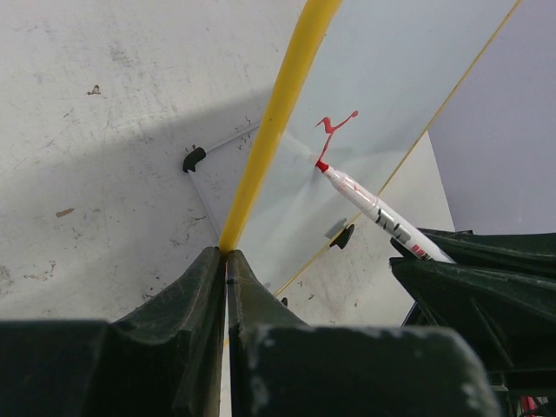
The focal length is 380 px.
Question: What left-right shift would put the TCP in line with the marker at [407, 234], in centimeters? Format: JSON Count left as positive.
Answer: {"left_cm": -9}

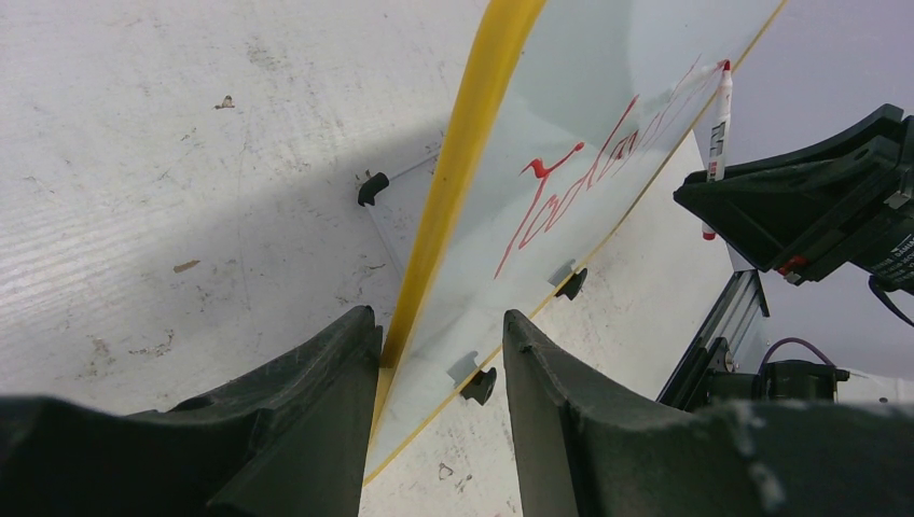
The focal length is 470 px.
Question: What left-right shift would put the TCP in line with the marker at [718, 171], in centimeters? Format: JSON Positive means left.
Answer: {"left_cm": -18}

